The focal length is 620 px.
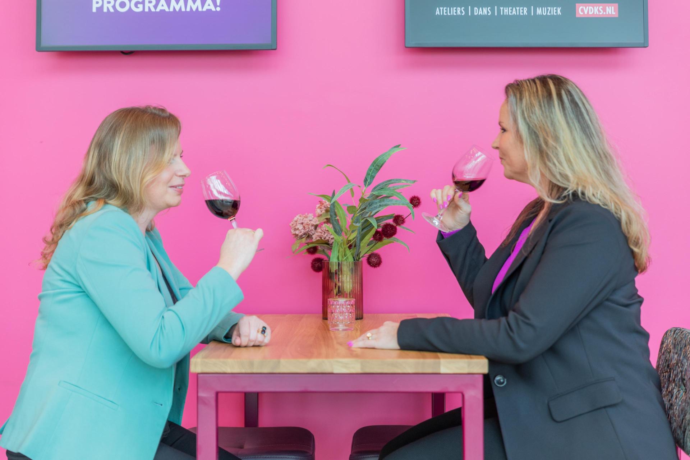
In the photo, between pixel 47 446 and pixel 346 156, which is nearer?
pixel 47 446

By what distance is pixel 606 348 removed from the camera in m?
1.28

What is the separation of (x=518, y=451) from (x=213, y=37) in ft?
5.10

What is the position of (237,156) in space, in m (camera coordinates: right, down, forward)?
(-0.37, -0.25, 2.11)

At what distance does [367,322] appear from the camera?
1790 mm

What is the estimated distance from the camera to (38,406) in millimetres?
1253

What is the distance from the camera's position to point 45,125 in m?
2.12

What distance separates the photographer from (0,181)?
212 centimetres

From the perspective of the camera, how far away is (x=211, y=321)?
1280 millimetres

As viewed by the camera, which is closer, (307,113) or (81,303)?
(81,303)

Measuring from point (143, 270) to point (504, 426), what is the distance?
819mm

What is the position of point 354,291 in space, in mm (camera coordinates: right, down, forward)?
(28, 179, 1792)

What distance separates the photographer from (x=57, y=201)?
6.96ft

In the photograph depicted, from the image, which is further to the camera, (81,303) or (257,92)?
(257,92)

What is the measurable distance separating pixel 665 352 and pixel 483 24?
1.16 metres

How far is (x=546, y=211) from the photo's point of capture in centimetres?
141

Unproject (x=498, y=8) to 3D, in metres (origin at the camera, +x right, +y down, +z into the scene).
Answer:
(0.50, -0.72, 2.01)

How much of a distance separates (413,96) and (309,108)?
0.36 meters

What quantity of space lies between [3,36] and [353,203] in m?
1.33

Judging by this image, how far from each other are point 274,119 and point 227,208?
0.68m

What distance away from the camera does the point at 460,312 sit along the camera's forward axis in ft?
7.00
